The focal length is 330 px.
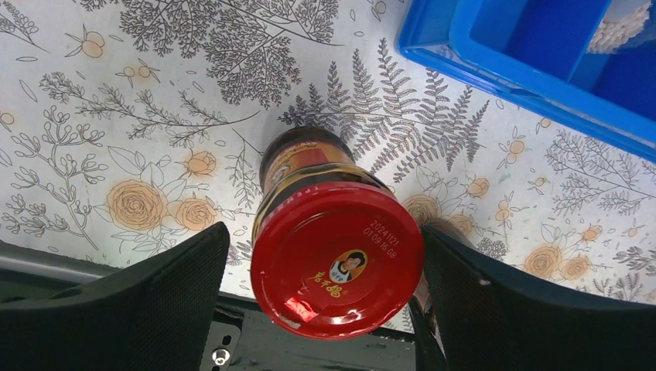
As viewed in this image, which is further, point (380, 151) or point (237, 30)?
point (380, 151)

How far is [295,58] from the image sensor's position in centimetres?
22.0

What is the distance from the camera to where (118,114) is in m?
0.214

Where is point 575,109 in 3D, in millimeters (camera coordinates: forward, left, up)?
(171, -128, 42)

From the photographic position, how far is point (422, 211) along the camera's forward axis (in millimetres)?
277

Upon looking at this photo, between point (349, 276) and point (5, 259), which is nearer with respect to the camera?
point (349, 276)

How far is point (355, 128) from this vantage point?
9.57 inches

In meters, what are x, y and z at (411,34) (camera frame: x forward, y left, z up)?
(0.211, -0.052, 0.099)

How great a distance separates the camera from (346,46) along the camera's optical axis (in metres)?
0.223

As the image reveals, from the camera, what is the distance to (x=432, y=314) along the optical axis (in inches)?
9.15

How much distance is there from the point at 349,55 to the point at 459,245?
0.519 ft

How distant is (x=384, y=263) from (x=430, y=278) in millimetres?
25

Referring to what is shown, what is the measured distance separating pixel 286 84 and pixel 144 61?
0.089 metres

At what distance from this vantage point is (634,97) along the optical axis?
9.00 inches

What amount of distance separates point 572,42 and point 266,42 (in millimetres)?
183

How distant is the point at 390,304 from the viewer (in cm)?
13.0

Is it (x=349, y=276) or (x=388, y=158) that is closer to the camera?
(x=349, y=276)
